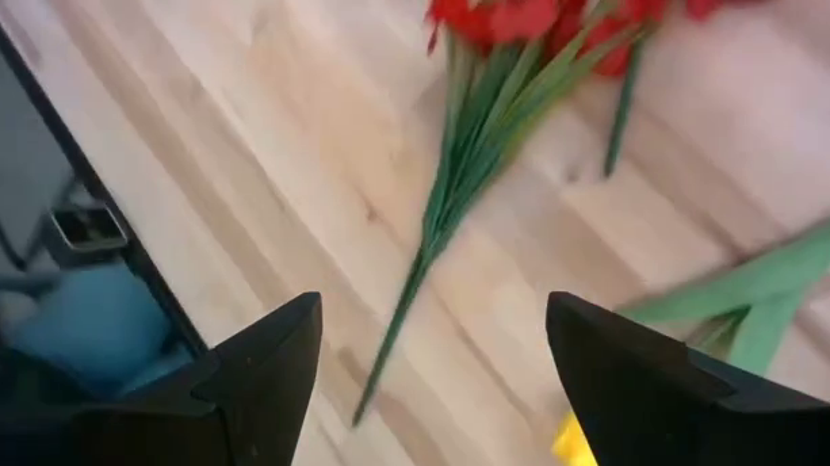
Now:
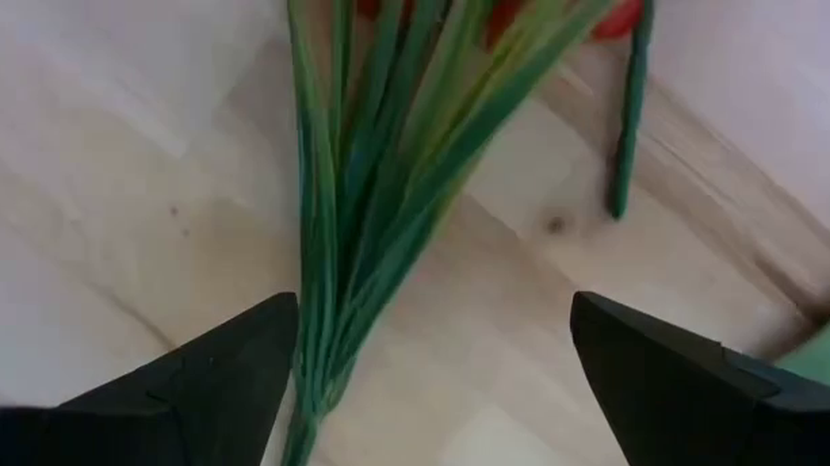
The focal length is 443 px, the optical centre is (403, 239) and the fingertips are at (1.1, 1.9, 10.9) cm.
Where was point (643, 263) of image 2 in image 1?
[624, 208]
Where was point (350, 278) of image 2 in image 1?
[454, 180]
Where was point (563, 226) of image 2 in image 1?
[577, 179]
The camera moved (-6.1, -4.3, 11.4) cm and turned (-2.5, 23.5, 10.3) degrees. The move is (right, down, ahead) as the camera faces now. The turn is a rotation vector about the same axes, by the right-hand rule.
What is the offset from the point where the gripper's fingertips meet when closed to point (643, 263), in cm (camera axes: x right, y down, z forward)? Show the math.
In image 1: (624, 208)
Lens distortion: small
Without the rotation = (624, 208) rotated by (2.5, -23.5, -10.3) degrees = (418, 173)
Shift in x = 418 - 643 = -225 px
Pixels from centre = 418 - 403 = 15 px
Depth = (focal length · move right - pixels from centre · move ahead) / shift = (443 · (-6.1) - 15 · 11.4) / (-225) = (-2702.3 - 171) / (-225) = -2873.3 / (-225) = 12.8 cm
Right of the camera = (x - centre x) · depth / focal length = (643 - 403) · 12.8 / 443 = 6.9 cm
Down from the camera = (y - centre y) · depth / focal length = (263 - 239) · 12.8 / 443 = 0.7 cm
Offset = (right, down, depth) - fingertips = (6.9, 0.7, 12.8) - (1.1, 1.9, 10.9) = (5.8, -1.2, 1.9) cm
Between the fingers? no
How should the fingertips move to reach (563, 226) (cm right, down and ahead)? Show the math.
In image 1: (577, 179)
Lens distortion: small
Without the rotation = (577, 179) rotated by (2.5, -23.5, -10.3) degrees = (374, 151)
Shift in x = 374 - 563 = -189 px
Pixels from centre = 374 - 403 = -29 px
Depth = (focal length · move right - pixels from centre · move ahead) / shift = (443 · (-6.1) - (-29) · 11.4) / (-189) = (-2702.3 - (-330.6)) / (-189) = -2371.7 / (-189) = 12.5 cm
Right of the camera = (x - centre x) · depth / focal length = (563 - 403) · 12.5 / 443 = 4.5 cm
Down from the camera = (y - centre y) · depth / focal length = (226 - 239) · 12.5 / 443 = -0.4 cm
Offset = (right, down, depth) - fingertips = (4.5, -0.4, 12.5) - (1.1, 1.9, 10.9) = (3.4, -2.3, 1.6) cm
Between the fingers? no
